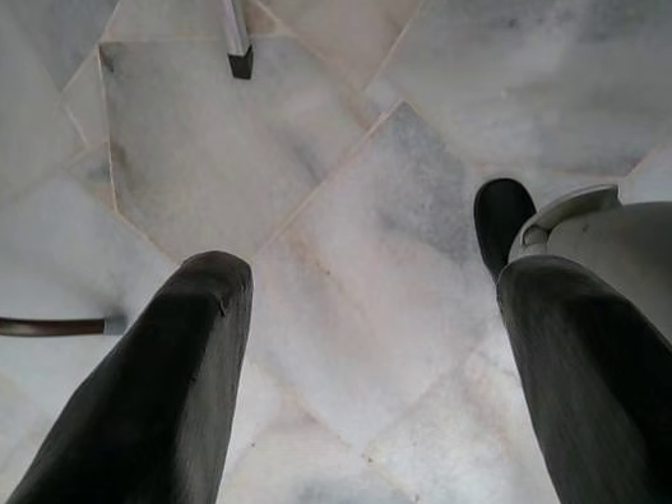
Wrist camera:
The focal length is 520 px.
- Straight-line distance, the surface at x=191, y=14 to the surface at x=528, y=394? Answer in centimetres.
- 63.8 cm
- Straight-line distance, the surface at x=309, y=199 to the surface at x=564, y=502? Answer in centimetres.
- 55.6 cm
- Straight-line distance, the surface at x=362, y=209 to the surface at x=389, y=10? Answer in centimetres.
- 23.2 cm
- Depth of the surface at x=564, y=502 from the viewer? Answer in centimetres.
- 7.8 cm
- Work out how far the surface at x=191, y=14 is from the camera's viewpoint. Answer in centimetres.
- 60.9 cm
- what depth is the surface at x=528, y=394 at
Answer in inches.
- 3.6 in
